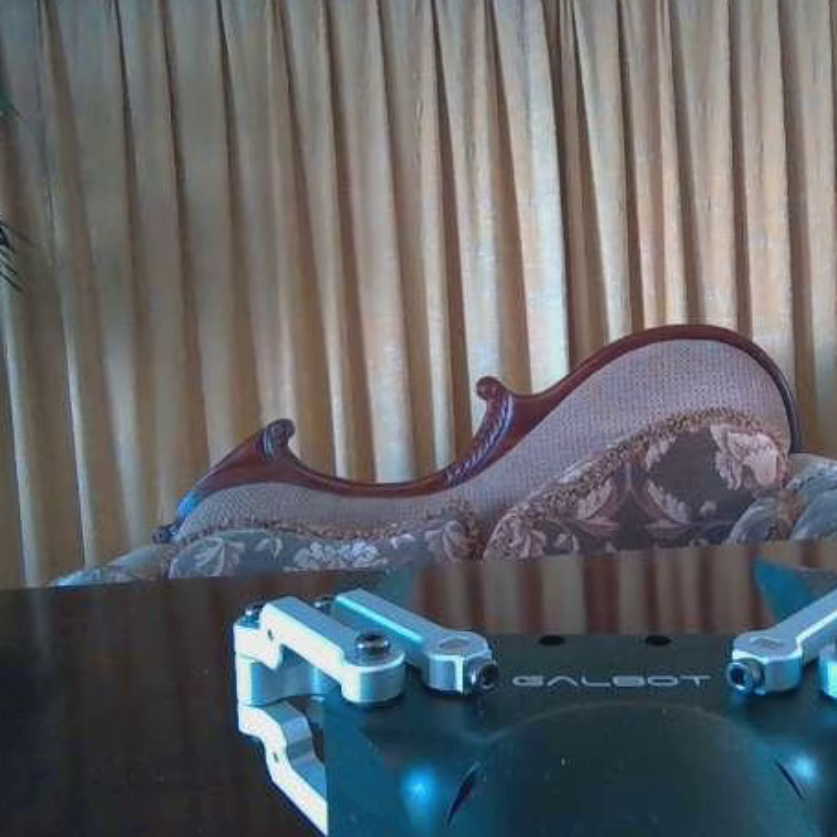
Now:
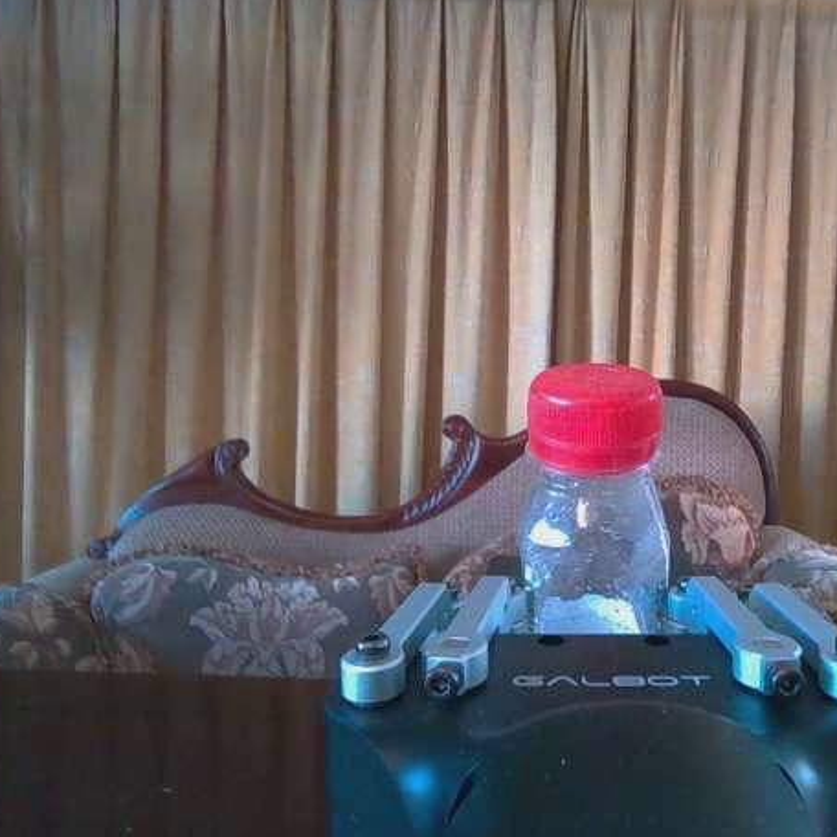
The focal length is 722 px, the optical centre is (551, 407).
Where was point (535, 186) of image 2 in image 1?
[537, 155]
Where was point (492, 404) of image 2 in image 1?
[517, 367]
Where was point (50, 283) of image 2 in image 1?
[83, 294]
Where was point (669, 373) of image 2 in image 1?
[683, 321]
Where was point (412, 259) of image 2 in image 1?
[426, 238]
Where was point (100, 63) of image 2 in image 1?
[108, 77]
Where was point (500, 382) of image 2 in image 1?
[521, 347]
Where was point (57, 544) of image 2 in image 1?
[115, 541]
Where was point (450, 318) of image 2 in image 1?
[468, 291]
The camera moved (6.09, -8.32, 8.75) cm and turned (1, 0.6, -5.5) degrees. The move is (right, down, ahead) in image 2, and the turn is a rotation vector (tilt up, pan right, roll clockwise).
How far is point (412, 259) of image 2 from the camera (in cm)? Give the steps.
Match in image 1: (426, 238)
Lens distortion: small
Without the rotation = (426, 238) rotated by (-1, -0.6, 5.5) degrees = (435, 239)
Disparity in x = 435 - 412 = 23 px
Pixels from centre = 435 - 551 = -116 px
Depth = (focal length * move right - pixels from centre * move ahead) / disparity = (722 * 6.09 - (-116) * 8.75) / 23 = (4396.98 - (-1015)) / 23 = 5411.98 / 23 = 235.3 cm
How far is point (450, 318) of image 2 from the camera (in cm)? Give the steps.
Match in image 1: (468, 291)
Lens distortion: small
Without the rotation = (468, 291) rotated by (-1, -0.6, 5.5) degrees = (471, 296)
Disparity in y = 296 - 318 = -22 px
Pixels from centre = 296 - 407 = -111 px
Depth = (focal length * move down - pixels from centre * move ahead) / disparity = (722 * (-8.32) - (-111) * 8.75) / (-22) = (-6007.04 - (-971.25)) / (-22) = -5035.79 / (-22) = 228.9 cm
